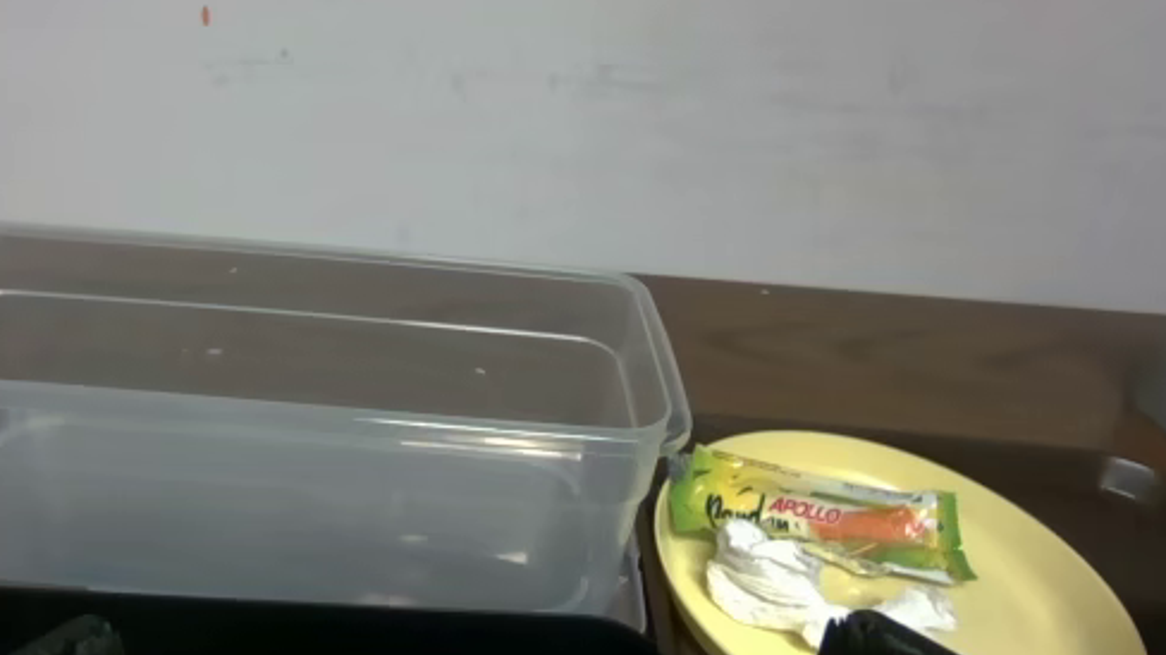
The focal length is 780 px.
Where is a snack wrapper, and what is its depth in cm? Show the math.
Position in the image: (882, 531)
Endpoints: (669, 490), (959, 543)
Apparent size = sqrt((959 - 669)**2 + (543 - 490)**2) = 295 px
True size ~ 13.3 cm
Distance from the camera = focal length * true size / apparent size = 780 * 13.3 / 295 = 35.2 cm
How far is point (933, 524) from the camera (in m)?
0.352
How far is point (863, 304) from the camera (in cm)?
58.8
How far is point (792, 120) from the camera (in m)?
0.544
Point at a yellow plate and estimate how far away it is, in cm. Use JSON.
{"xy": [1047, 632], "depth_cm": 31.3}
